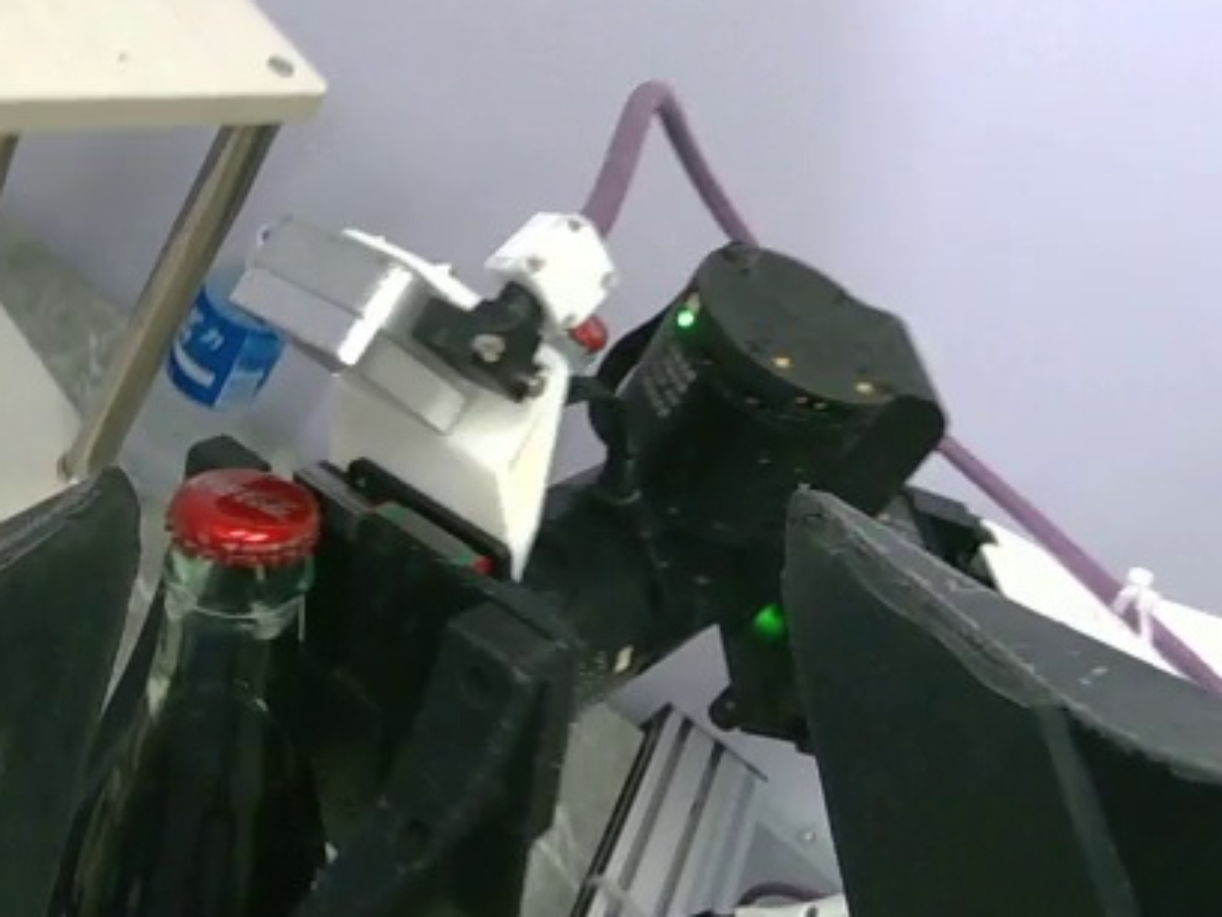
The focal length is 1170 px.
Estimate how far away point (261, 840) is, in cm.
23.5
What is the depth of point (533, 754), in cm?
22.1
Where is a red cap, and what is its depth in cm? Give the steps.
Position in the image: (231, 515)
Edges: (168, 518), (318, 518)
Apparent size = 318 - 168 = 150 px
Actual size: about 3.1 cm
Depth = focal length * actual size / apparent size = 1170 * 3.1 / 150 = 24.2 cm
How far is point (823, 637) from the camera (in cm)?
13.1
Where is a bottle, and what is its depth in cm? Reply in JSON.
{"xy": [198, 858], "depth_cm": 22.8}
